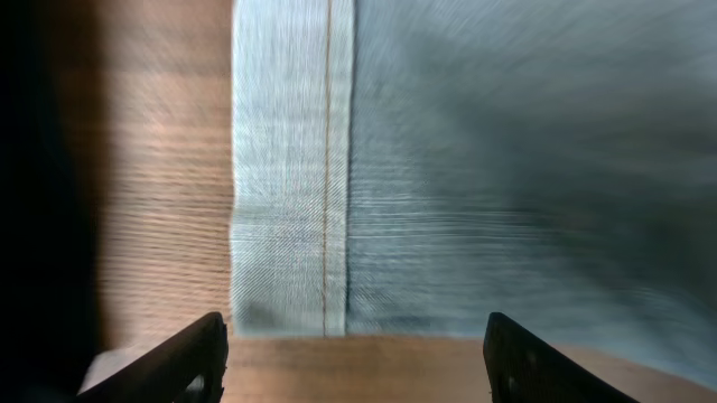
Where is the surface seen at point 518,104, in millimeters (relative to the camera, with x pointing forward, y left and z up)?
(122, -53, 33)

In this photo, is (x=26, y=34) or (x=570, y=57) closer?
(x=26, y=34)

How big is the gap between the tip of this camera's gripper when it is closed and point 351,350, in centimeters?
4.0

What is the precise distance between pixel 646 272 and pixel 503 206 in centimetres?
6.6

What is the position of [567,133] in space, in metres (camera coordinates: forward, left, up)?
(0.125, -0.072, 0.024)

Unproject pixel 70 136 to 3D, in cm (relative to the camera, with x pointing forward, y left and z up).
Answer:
(10.7, 8.6, 2.0)

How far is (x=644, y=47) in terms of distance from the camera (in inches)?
4.85

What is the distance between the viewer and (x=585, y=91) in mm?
124

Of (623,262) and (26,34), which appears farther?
(623,262)

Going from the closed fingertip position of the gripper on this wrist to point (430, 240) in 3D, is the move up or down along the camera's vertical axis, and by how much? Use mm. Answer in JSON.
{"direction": "up", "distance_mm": 21}

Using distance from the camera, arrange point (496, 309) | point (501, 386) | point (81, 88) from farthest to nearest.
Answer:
point (496, 309)
point (81, 88)
point (501, 386)

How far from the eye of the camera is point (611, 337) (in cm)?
14.1

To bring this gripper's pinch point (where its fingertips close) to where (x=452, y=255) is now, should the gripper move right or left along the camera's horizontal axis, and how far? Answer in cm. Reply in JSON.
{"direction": "right", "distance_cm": 3.4}

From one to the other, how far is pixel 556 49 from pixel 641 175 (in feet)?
0.185

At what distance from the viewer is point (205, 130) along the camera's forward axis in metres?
0.113

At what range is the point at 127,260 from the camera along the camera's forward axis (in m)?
0.117

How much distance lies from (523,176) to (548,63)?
38 mm

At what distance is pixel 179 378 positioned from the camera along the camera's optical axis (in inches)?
2.85

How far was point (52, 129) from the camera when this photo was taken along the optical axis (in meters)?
0.103

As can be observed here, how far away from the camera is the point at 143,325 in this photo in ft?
0.395

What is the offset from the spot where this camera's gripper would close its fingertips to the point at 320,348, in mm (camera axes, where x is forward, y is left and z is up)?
(33, 13, -18)

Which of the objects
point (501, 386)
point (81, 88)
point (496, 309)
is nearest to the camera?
point (501, 386)

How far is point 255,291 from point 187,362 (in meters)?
0.048

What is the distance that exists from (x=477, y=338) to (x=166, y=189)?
0.120 meters

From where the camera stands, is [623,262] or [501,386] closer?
[501,386]

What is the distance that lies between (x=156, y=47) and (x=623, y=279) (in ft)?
0.593

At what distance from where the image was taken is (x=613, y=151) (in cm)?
12.8
